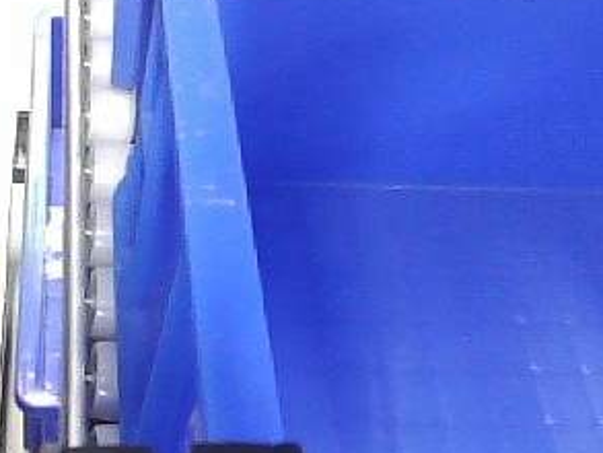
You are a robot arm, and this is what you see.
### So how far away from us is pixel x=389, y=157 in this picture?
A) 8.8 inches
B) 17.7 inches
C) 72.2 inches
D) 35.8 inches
B

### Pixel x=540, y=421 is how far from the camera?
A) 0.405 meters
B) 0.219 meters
A

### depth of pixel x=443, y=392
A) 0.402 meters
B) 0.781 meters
A

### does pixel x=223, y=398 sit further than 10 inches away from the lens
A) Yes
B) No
B

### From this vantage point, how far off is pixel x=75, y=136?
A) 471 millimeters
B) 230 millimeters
A

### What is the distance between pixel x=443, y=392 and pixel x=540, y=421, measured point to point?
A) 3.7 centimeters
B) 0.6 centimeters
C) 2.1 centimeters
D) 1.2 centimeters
A

